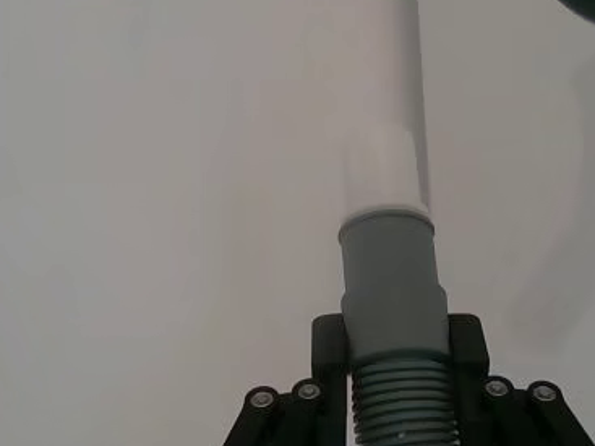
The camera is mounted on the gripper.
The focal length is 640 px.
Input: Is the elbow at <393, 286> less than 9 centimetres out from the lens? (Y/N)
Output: N
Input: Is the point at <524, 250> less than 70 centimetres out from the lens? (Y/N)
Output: Y
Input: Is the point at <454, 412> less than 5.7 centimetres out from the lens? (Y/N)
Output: N
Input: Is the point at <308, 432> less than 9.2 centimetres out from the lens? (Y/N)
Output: N
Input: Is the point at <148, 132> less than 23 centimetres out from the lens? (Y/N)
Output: N
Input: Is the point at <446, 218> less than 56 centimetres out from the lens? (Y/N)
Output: Y
